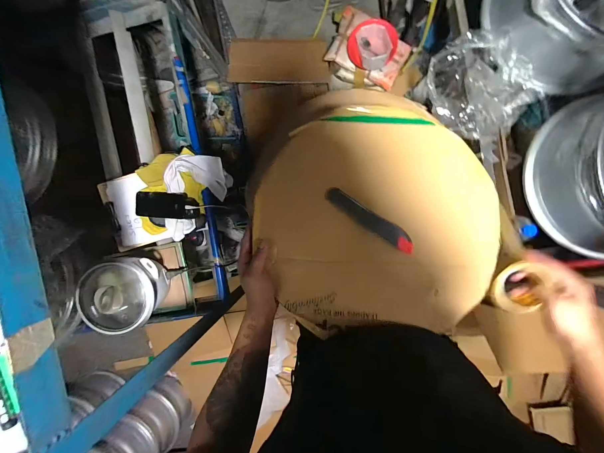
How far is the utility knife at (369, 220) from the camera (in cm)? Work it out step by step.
Opposite edges: (326, 192), (413, 247)
Actual size parallel to the image plane ~ 16.9 cm
Size in pixels = sqrt((413 - 326)**2 + (247 - 192)**2) = 103 px
Focal length ~ 260 px
Distance = focal length * actual size / size in pixels = 260 * 16.9 / 103 = 42.7 cm
